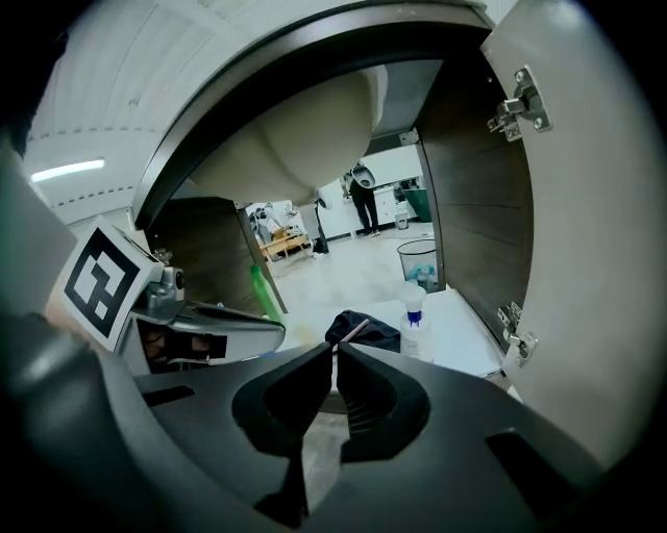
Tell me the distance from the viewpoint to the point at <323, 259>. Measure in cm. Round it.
The camera's distance to the point at <323, 259> comes out to 225 cm.
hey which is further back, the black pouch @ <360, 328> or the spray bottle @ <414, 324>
Of the black pouch @ <360, 328> and the spray bottle @ <414, 324>, the one with the larger depth is the black pouch.
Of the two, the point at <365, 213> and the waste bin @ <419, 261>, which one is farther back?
Of the point at <365, 213> and the waste bin @ <419, 261>, the one sitting further away is the point at <365, 213>.
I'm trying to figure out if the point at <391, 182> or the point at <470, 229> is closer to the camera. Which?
Of the point at <391, 182> and the point at <470, 229>, nearest the camera position is the point at <470, 229>.
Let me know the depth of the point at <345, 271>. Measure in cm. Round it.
The estimated depth of the point at <345, 271> from the camera is 155 cm.
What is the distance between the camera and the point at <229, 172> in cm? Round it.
The distance between the lens and the point at <229, 172> is 23 cm.
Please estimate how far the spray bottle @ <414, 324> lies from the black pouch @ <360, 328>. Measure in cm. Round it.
The distance from the spray bottle @ <414, 324> to the black pouch @ <360, 328> is 19 cm.
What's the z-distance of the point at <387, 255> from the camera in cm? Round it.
Along the camera's viewing axis, the point at <387, 255> is 162 cm out.
